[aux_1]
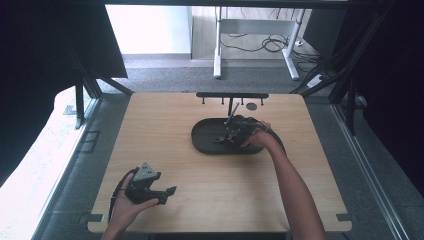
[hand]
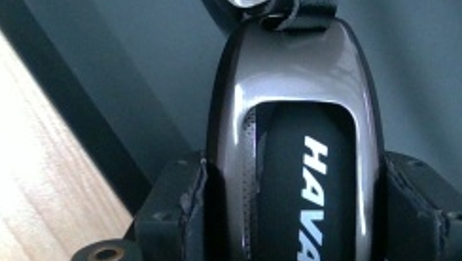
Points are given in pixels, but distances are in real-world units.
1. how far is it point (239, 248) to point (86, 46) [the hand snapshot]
~8.5 centimetres
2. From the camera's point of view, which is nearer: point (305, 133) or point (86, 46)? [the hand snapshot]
Point (305, 133), it seems.
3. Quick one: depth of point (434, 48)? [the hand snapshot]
It's about 13.1 centimetres away.
